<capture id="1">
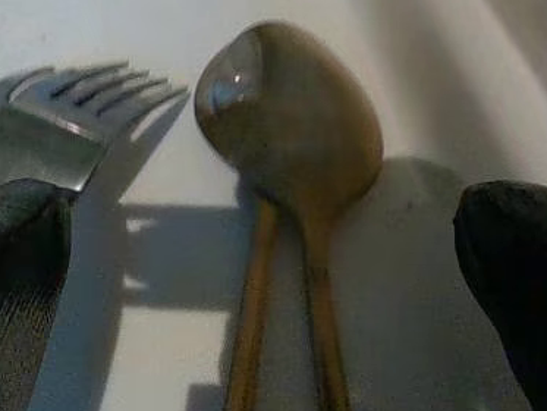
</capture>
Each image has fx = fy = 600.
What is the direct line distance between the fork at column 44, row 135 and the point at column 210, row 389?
The real-world distance between the fork at column 44, row 135 and the point at column 210, row 389 is approximately 5.9 cm.
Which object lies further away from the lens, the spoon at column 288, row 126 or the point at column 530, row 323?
Of the spoon at column 288, row 126 and the point at column 530, row 323, the one farther from the camera is the spoon at column 288, row 126.
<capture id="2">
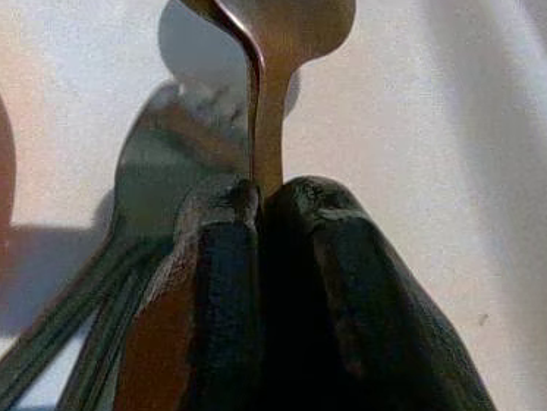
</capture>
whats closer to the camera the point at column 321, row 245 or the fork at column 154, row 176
Of the two, the point at column 321, row 245 and the fork at column 154, row 176, the one nearest the camera is the point at column 321, row 245.
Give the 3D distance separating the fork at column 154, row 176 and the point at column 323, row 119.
The point at column 323, row 119 lies at a distance from the fork at column 154, row 176 of about 6.0 cm.
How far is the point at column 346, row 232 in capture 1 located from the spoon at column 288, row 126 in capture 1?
The distance of the point at column 346, row 232 in capture 1 from the spoon at column 288, row 126 in capture 1 is about 2.8 cm.
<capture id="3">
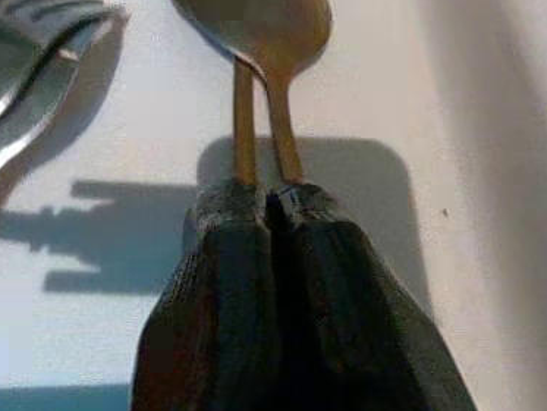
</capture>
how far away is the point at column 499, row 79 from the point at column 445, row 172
A straight line from the point at column 445, row 172 to the point at column 499, row 79 would be 2.2 cm long.
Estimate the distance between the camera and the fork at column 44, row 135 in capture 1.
The range from the camera to the fork at column 44, row 135 in capture 1 is 11.5 cm.
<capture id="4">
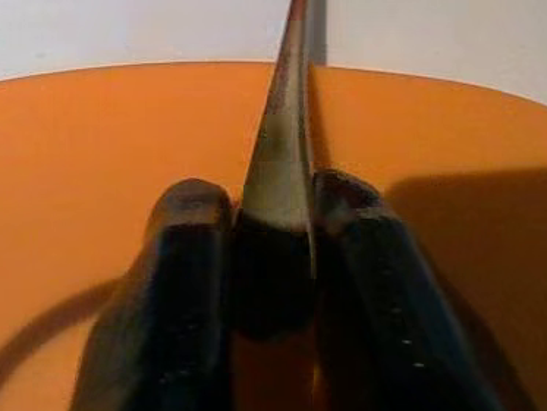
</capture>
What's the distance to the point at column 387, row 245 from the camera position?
From the viewpoint of this photo, the point at column 387, row 245 is 7.8 cm away.
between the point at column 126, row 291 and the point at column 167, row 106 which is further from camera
Between the point at column 126, row 291 and the point at column 167, row 106, the one lying at greater depth is the point at column 167, row 106.
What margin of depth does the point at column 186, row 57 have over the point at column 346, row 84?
Behind the point at column 346, row 84, at a greater camera distance, sits the point at column 186, row 57, by 3.3 cm.
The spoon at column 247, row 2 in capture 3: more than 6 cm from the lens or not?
yep
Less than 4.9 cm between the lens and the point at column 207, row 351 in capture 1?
nope
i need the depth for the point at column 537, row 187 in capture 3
The camera sees the point at column 537, row 187 in capture 3 at a depth of 11.3 cm.
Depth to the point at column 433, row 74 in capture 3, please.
Along the camera's viewing axis, the point at column 433, row 74 in capture 3 is 13.8 cm out.
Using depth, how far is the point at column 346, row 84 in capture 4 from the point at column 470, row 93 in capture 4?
The distance from the point at column 346, row 84 in capture 4 to the point at column 470, row 93 in capture 4 is 2.3 cm.
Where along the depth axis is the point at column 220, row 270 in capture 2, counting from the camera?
Relative to the camera, the point at column 220, row 270 in capture 2 sits at a depth of 6.8 cm.
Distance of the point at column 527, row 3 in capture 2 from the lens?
Seen from the camera, the point at column 527, row 3 in capture 2 lies at a depth of 18.5 cm.
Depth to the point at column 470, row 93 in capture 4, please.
The photo places the point at column 470, row 93 in capture 4 at a depth of 11.6 cm.
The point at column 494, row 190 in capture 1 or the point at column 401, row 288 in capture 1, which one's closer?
Between the point at column 401, row 288 in capture 1 and the point at column 494, row 190 in capture 1, the lens is nearest to the point at column 494, row 190 in capture 1.
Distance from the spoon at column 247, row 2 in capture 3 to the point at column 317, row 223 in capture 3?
The point at column 317, row 223 in capture 3 and the spoon at column 247, row 2 in capture 3 are 7.6 cm apart.
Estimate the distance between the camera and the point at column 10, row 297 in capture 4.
The estimated depth of the point at column 10, row 297 in capture 4 from the camera is 10.3 cm.
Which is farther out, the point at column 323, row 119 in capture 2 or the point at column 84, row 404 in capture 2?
Given the point at column 323, row 119 in capture 2 and the point at column 84, row 404 in capture 2, the farther one from the lens is the point at column 323, row 119 in capture 2.
